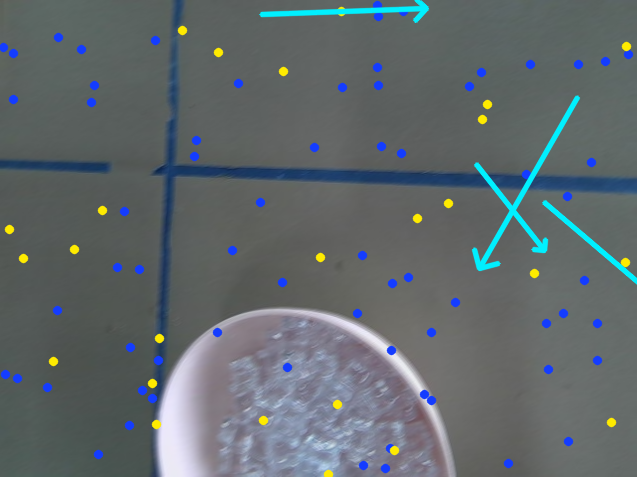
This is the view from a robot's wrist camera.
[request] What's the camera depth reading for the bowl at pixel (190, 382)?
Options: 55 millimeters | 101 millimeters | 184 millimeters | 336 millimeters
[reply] 336 millimeters
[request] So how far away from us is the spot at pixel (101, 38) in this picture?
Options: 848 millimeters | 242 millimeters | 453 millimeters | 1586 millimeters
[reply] 453 millimeters
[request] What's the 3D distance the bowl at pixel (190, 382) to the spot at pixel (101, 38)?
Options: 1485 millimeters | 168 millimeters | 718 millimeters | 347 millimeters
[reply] 347 millimeters
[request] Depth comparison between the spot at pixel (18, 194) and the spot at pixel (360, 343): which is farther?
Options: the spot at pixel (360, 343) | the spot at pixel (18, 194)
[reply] the spot at pixel (18, 194)
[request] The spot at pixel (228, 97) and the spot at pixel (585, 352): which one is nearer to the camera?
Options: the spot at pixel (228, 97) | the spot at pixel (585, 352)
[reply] the spot at pixel (585, 352)
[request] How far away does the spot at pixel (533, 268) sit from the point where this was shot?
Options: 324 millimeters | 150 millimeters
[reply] 324 millimeters
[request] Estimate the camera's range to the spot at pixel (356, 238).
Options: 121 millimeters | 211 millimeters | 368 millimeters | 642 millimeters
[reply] 368 millimeters
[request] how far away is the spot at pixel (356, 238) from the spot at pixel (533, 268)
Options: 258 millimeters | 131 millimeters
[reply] 131 millimeters
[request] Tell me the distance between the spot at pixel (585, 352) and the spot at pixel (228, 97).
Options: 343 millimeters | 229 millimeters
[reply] 343 millimeters
